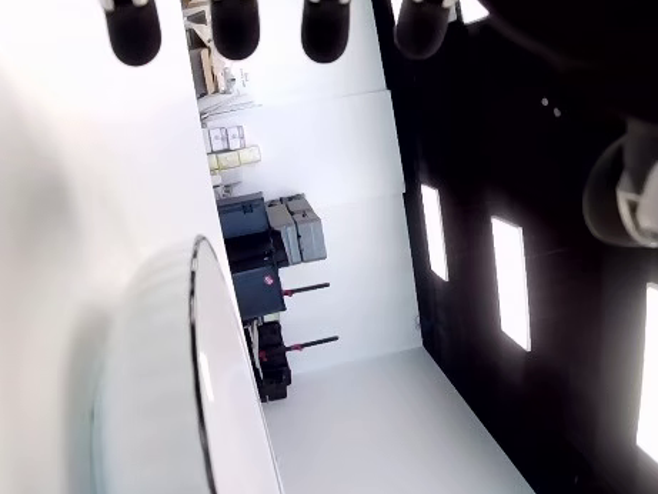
> The point at 176,454 nearer to the lens than the point at 157,337?
Yep.
> The point at 200,476 nearer to the lens than the point at 187,309?
Yep.
> Estimate how far the point at 200,476 lies from the point at 130,433 in the physical scene. Measure in cm.
Around 2.0 centimetres.
> Please tell me the depth of the point at 137,390 as seen from the camera. Measure in cm.
Around 11.8 centimetres.
